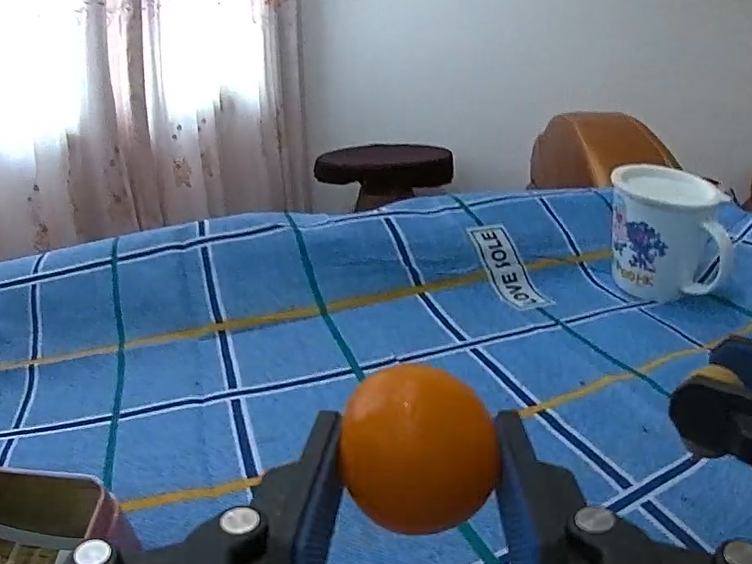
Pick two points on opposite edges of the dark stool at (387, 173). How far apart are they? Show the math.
True size ≈ 53.0 cm
Edge pixels: (327, 183), (453, 164)
Apparent size = √((453 − 327)² + (183 − 164)²) = 127 px
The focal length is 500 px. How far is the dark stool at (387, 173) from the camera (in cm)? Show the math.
Depth = focal length × true size ÷ apparent size = 500 × 53.0 ÷ 127 = 208.7 cm
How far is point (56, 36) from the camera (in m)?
0.91
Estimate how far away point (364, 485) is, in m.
0.10
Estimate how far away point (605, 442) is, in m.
0.24
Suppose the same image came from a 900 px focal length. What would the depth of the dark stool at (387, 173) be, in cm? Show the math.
Depth = focal length × true size ÷ apparent size = 900 × 53.0 ÷ 127 = 375.6 cm
